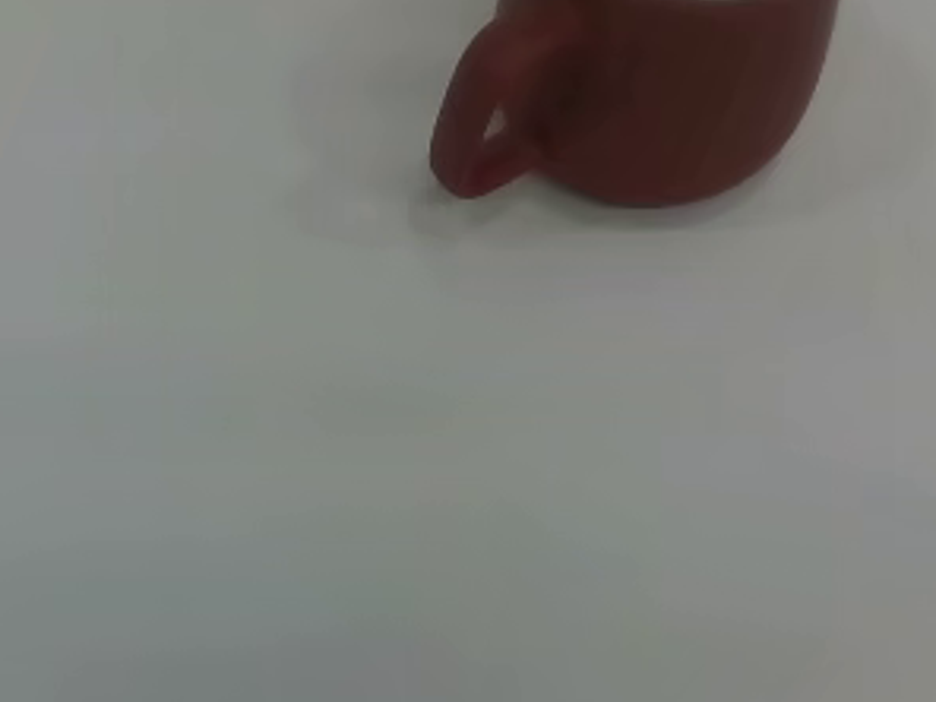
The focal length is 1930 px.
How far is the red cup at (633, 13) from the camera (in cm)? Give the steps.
Real size ≈ 8.8 cm
Edges: (497, 8), (832, 22)
Size in the image = √((832 - 497)² + (22 - 8)²) = 335 px
Depth = focal length × real size / size in the image = 1930 × 8.8 / 335 = 50.7 cm
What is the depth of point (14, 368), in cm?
53.8
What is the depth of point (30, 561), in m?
0.51
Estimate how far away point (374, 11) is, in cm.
59.5
